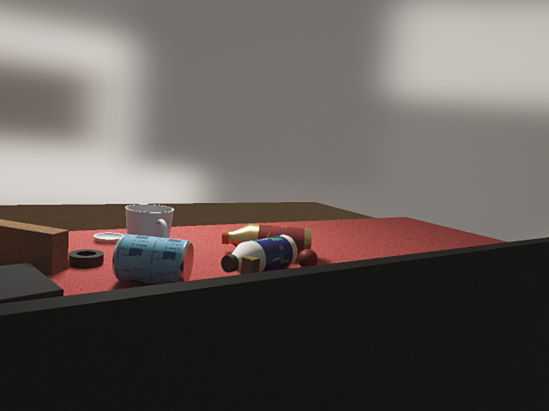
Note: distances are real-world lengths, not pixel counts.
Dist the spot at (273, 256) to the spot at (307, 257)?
approximately 9 cm
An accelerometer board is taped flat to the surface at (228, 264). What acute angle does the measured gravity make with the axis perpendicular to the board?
approximately 89 deg
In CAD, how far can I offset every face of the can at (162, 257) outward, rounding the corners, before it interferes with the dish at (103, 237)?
approximately 19 cm
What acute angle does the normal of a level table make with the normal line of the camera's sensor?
approximately 81 deg
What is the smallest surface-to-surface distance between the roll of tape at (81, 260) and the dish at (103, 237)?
approximately 11 cm
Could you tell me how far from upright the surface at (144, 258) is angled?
approximately 19 deg
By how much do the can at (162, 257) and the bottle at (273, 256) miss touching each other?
approximately 5 cm
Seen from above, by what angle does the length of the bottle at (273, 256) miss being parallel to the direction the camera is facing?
approximately 38 deg
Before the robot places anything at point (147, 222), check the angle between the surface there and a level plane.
approximately 85 deg
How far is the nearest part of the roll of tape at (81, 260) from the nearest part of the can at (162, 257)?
approximately 6 cm
